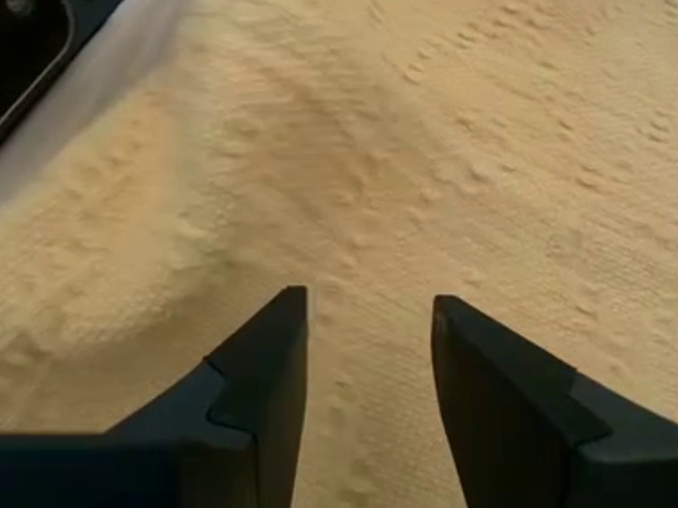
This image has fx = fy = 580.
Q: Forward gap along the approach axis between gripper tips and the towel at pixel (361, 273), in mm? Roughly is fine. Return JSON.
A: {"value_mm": 30}
